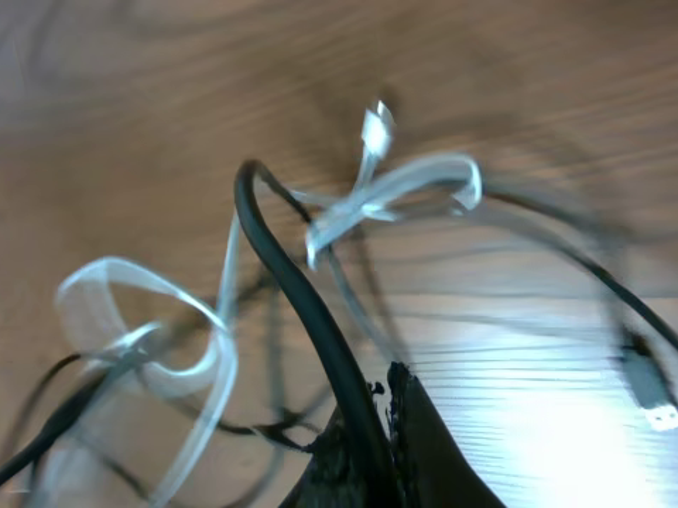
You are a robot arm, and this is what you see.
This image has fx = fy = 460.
* **the small plug at (643, 371) width:** 1.7 centimeters
* **object length the small plug at (643, 371):** 4.8 centimeters
* **depth of the small plug at (643, 371):** 21.8 centimeters
